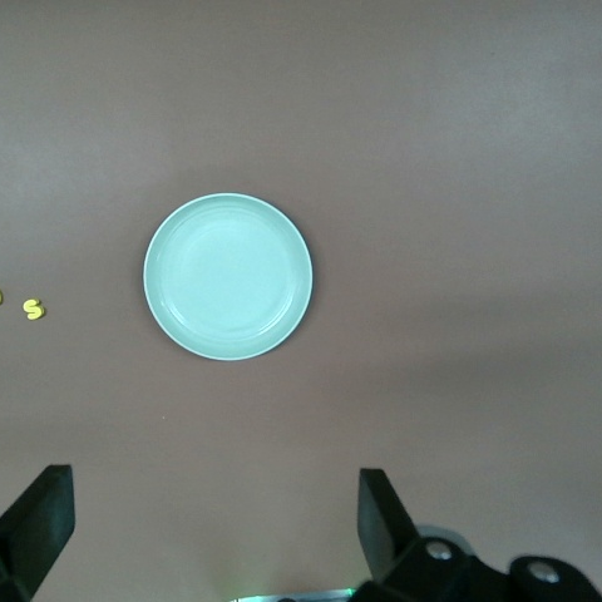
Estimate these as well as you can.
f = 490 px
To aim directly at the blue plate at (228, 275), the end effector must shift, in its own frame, up.
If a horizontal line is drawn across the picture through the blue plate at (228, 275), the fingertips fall below it.
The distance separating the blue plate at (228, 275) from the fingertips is 44 cm.
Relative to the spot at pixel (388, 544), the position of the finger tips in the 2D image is higher.
